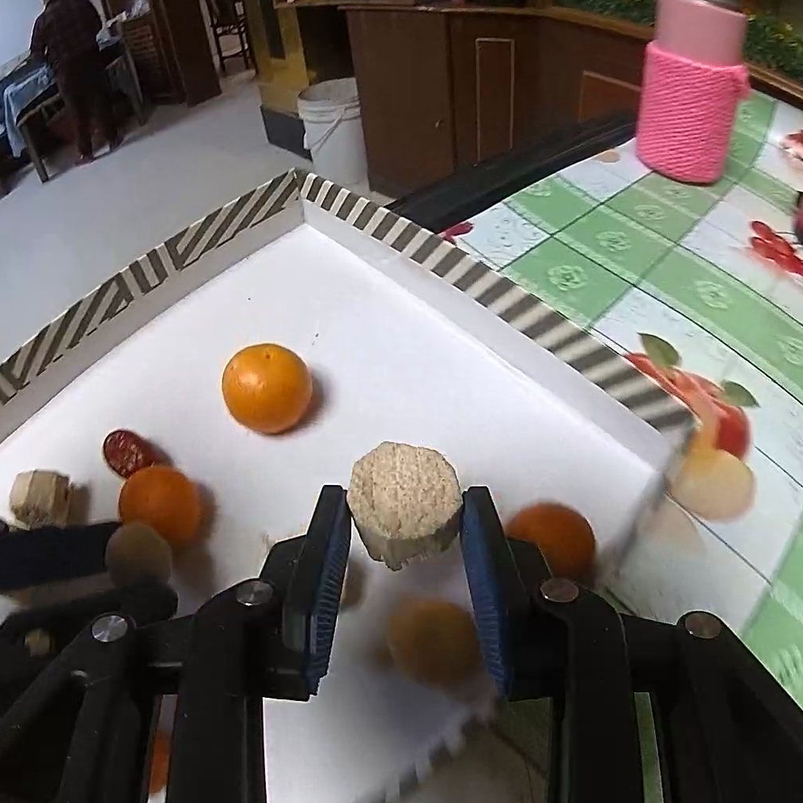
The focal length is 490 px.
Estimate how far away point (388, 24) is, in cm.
115.8
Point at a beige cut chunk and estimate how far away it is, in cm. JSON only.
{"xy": [405, 504], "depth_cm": 11.3}
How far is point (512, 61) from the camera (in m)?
1.113
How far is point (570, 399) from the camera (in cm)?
18.4
